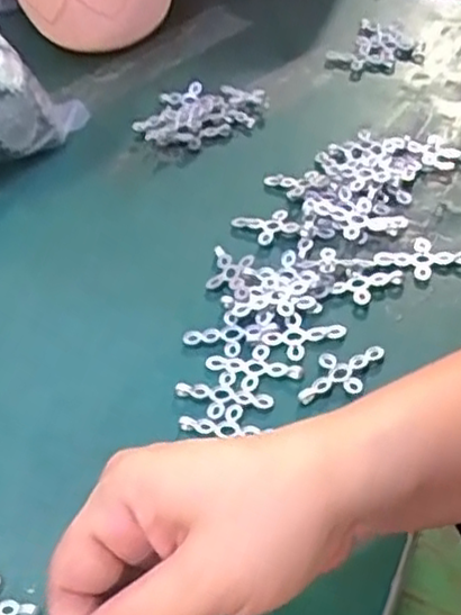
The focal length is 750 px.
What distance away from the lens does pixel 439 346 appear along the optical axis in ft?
1.246

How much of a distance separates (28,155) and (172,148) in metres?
0.096

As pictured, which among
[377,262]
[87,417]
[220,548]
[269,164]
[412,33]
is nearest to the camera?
[220,548]

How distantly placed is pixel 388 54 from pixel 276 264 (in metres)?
0.212

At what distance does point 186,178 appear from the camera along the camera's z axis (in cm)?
49.9

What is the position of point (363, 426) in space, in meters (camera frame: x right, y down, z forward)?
(0.044, 0.039, 0.244)

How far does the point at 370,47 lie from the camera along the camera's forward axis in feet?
1.807

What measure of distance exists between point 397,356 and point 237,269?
103mm

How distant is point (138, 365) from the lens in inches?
15.44

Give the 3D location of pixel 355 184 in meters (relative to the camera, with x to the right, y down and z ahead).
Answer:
(0.074, -0.071, 0.452)

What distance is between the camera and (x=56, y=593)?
0.233m

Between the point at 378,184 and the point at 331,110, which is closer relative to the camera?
the point at 378,184

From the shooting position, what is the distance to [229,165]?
0.495 m

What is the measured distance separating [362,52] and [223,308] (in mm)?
247

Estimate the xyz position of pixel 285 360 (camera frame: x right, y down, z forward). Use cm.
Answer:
(2.8, 2.7, 38.0)

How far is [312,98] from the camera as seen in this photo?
52.9cm

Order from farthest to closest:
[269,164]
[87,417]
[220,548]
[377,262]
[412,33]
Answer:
[412,33] > [269,164] > [377,262] > [87,417] > [220,548]

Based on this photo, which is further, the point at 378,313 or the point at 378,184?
the point at 378,184

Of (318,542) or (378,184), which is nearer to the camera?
(318,542)

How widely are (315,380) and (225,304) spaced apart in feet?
0.230

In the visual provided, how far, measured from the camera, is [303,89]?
537 mm

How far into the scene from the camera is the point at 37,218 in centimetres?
47.9

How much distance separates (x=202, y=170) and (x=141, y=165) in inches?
1.65
